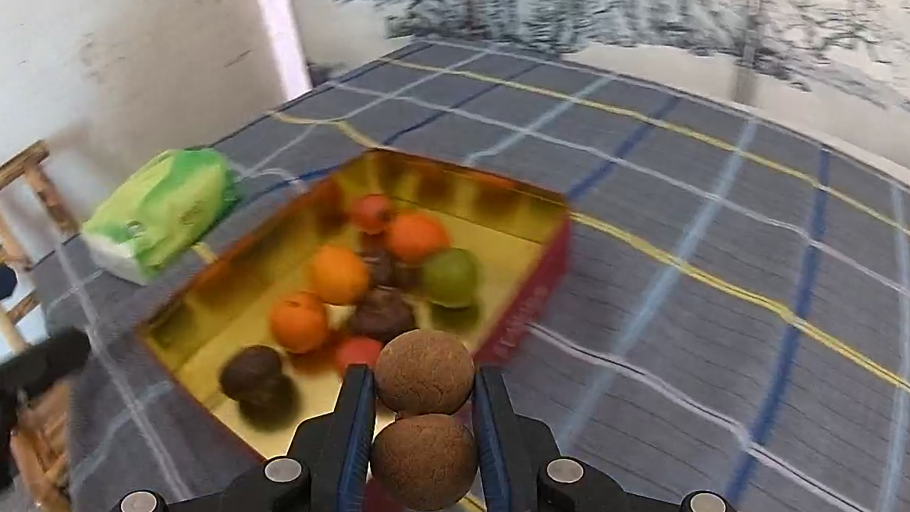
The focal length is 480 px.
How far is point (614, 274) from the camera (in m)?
0.31
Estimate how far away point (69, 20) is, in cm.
71.2
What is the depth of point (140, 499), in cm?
6.4
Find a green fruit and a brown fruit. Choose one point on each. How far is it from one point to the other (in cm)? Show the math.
Green fruit: pixel (450, 275), depth: about 29.1 cm
Brown fruit: pixel (424, 459), depth: about 10.0 cm
Difference across the image: about 3.7 cm
Depth difference = 29.1 - 10.0 = 19.1 cm
Total distance = sqrt(difference across the image^2 + depth difference^2) = sqrt(3.7^2 + 19.1^2) = 19.5 cm
